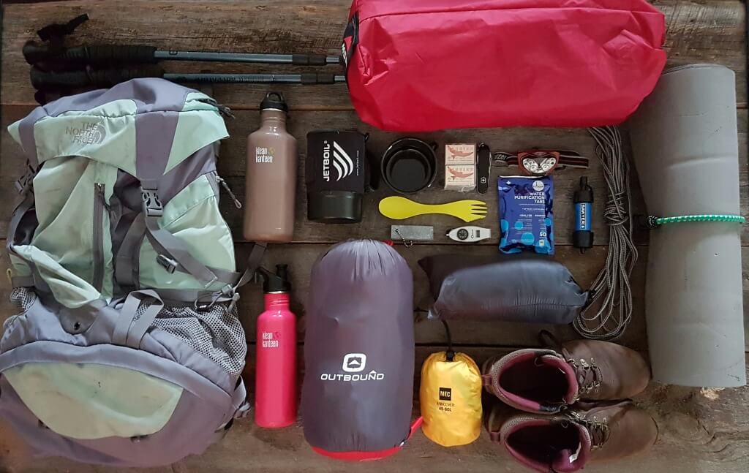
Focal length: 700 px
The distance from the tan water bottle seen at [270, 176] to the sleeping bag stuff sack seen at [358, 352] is 1.2 ft.
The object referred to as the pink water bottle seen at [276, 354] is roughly 1.0 ft long.
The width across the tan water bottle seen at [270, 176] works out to 0.3 ft.
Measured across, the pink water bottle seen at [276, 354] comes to 0.2 ft.
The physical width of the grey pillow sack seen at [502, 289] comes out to 0.4 ft.
